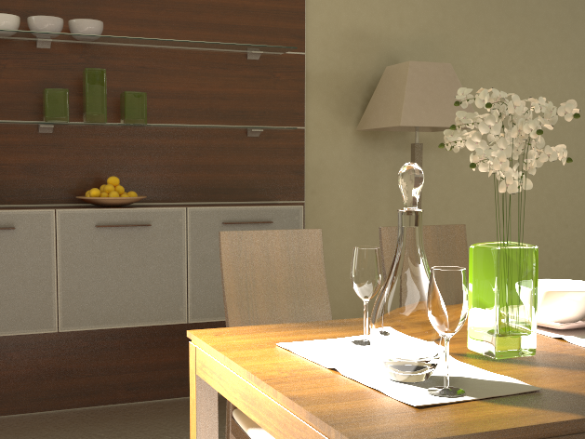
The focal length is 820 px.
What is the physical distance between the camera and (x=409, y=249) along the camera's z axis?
5.23ft

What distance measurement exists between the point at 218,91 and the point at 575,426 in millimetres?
3269

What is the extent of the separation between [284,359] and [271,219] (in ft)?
7.71

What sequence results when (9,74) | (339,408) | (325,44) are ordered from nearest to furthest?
(339,408), (9,74), (325,44)

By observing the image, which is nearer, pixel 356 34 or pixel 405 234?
pixel 405 234

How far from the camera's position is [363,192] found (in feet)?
15.6

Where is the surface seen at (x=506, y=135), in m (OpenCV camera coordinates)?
(0.49, -0.19, 1.89)

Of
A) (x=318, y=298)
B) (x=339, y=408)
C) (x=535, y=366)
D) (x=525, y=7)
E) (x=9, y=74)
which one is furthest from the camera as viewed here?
(x=525, y=7)

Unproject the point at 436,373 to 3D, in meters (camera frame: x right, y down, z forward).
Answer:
(0.29, 0.31, 1.68)

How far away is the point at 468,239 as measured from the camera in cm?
507

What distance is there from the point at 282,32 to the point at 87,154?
4.08 ft

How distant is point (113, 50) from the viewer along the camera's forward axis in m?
4.14

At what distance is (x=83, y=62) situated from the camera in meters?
4.09

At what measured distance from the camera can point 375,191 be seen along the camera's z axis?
4.80 meters

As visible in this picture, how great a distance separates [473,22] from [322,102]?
1116mm

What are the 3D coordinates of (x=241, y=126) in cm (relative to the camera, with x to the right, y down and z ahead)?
(-26, -46, 415)

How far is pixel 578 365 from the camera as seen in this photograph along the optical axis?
69.6 inches

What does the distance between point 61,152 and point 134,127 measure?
0.38 m

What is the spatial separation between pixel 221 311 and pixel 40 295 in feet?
2.87

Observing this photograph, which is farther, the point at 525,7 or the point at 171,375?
the point at 525,7

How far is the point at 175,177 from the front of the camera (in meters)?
4.30

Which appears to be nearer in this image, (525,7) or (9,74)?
(9,74)

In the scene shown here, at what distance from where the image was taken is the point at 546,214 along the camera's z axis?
17.3 feet
